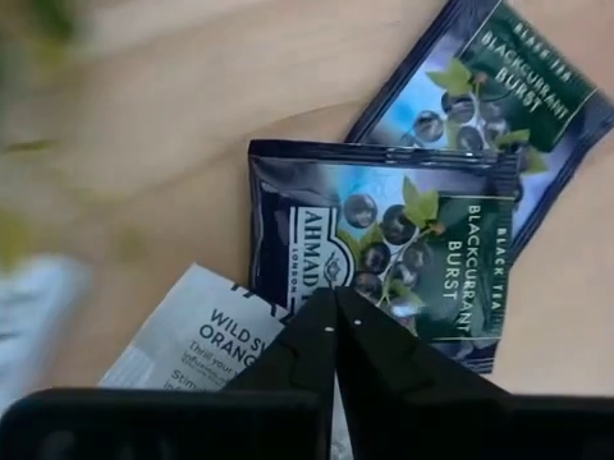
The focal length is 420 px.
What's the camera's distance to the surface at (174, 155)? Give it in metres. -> About 0.099m
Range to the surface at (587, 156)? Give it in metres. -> About 0.136m
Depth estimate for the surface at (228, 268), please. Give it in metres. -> About 0.102m
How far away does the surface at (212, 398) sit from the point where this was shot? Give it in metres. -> About 0.034m
